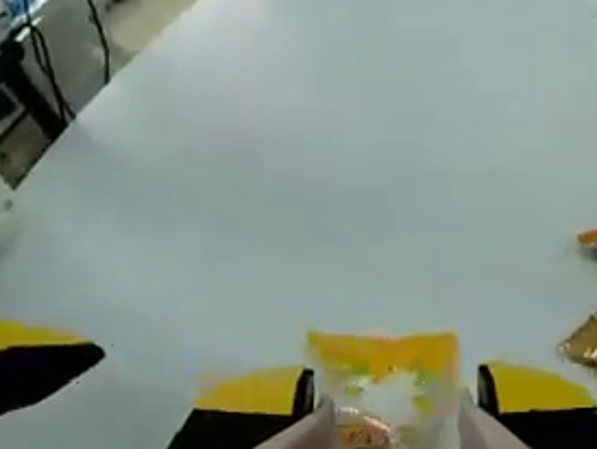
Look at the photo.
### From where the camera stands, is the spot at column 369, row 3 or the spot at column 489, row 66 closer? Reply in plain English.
Looking at the spot at column 369, row 3 and the spot at column 489, row 66, the camera sits closer to the spot at column 489, row 66.

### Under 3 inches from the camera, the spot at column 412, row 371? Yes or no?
no

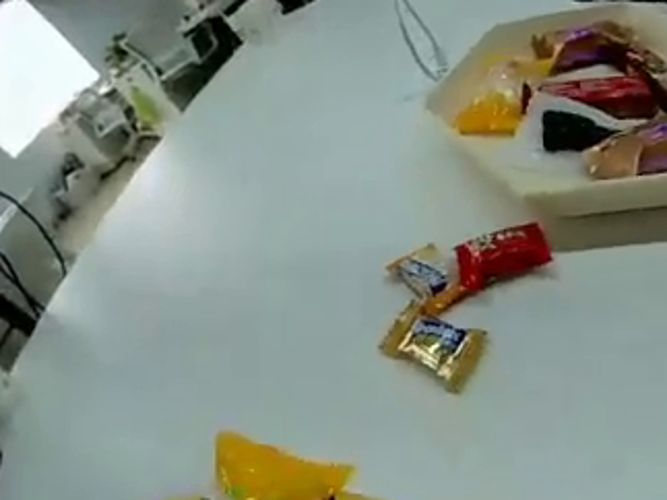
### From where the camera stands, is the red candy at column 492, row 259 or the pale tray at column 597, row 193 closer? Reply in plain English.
Looking at the red candy at column 492, row 259 and the pale tray at column 597, row 193, the camera sits closer to the pale tray.

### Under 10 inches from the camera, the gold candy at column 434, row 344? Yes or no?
yes

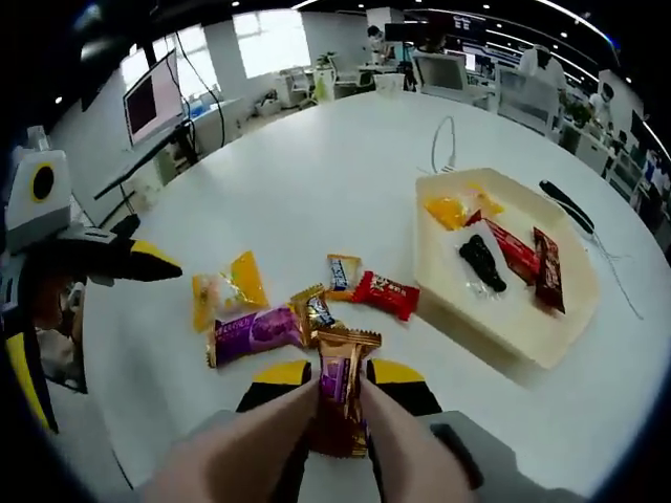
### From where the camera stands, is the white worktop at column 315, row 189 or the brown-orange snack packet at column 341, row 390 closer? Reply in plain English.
Looking at the white worktop at column 315, row 189 and the brown-orange snack packet at column 341, row 390, the camera sits closer to the brown-orange snack packet.

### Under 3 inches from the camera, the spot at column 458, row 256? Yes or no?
no

